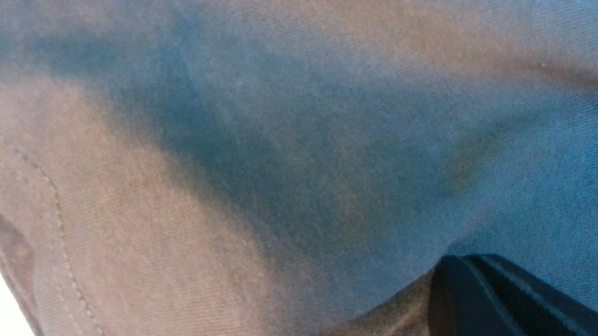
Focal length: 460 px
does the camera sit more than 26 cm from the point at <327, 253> No.
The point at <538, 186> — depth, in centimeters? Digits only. 11.5
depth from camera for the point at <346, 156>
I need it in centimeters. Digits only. 11.5
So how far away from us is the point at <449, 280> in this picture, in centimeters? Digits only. 10.3
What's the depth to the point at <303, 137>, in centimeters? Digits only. 11.5
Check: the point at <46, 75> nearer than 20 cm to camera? Yes.
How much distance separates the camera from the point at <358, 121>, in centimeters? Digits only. 11.4
